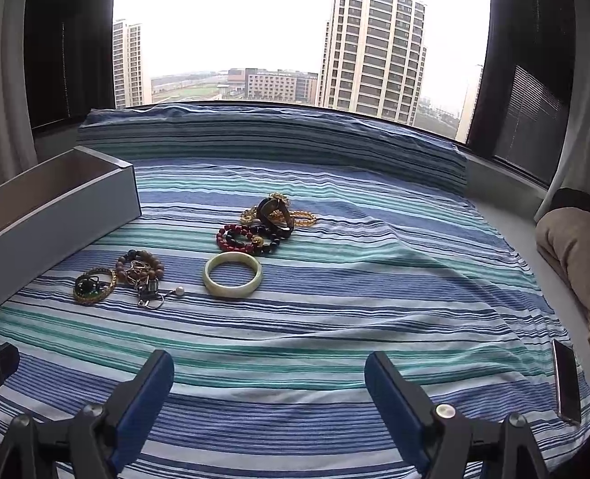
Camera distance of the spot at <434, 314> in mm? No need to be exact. Along the camera's viewing axis, the spot at <434, 314> is 333mm out.
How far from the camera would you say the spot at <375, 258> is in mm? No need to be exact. In this image, the depth of the spot at <375, 258> is roughly 406mm.
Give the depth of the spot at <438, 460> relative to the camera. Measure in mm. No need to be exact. In camera coordinates, the spot at <438, 460> has a depth of 47mm.
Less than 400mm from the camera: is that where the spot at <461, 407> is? yes
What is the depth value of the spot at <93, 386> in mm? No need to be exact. Measured from the camera, the spot at <93, 386> is 193mm away.
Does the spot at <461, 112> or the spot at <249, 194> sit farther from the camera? Of the spot at <461, 112> and the spot at <249, 194>, the one farther from the camera is the spot at <461, 112>.
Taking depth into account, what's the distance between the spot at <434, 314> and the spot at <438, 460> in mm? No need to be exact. In the real scene, the spot at <434, 314> and the spot at <438, 460> are separated by 326mm, point to point.
